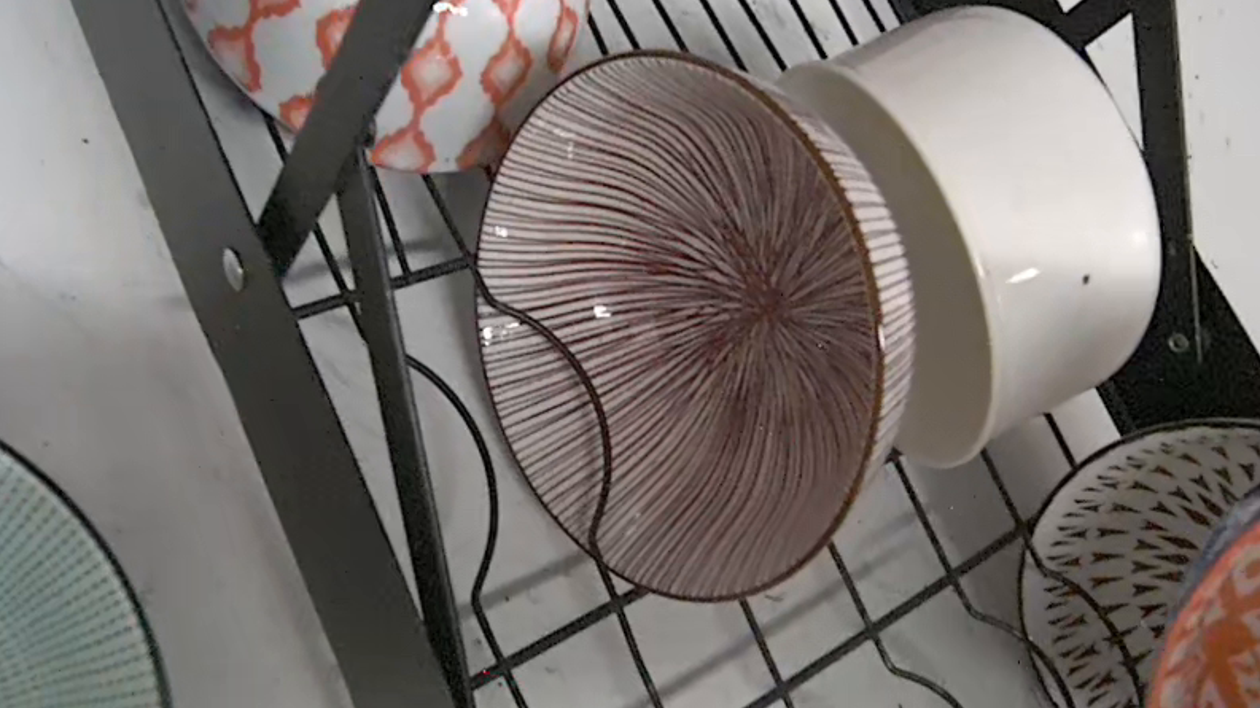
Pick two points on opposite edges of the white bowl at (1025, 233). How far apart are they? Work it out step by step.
Real size ≈ 9.4 cm
Opposite edges: (921, 19), (1052, 410)
Apparent size = √((1052 − 921)² + (410 − 19)²) = 412 px
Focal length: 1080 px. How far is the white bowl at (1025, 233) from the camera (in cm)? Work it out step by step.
Depth = focal length × real size ÷ apparent size = 1080 × 9.4 ÷ 412 = 24.6 cm
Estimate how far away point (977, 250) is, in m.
0.237
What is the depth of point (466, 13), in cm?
24.9
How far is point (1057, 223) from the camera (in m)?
0.242
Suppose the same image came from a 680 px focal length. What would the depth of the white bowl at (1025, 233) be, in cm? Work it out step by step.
Depth = focal length × real size ÷ apparent size = 680 × 9.4 ÷ 412 = 15.5 cm
